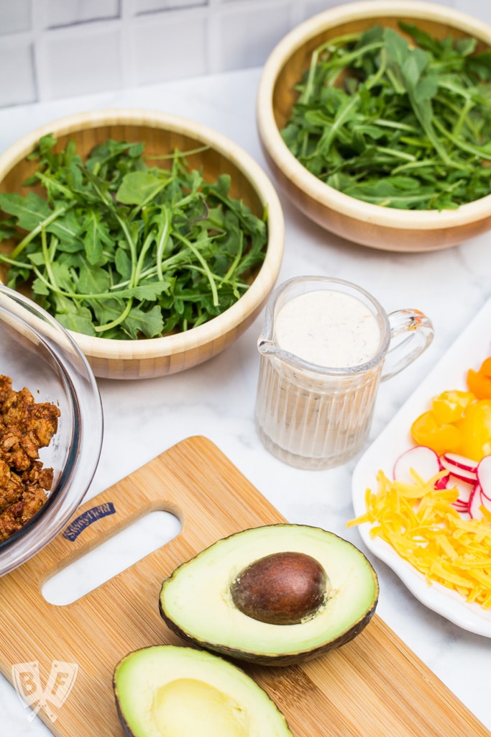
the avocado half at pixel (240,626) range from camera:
615 millimeters
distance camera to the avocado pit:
616 millimeters
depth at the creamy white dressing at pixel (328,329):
693 millimeters
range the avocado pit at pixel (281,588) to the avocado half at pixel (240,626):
27 millimeters
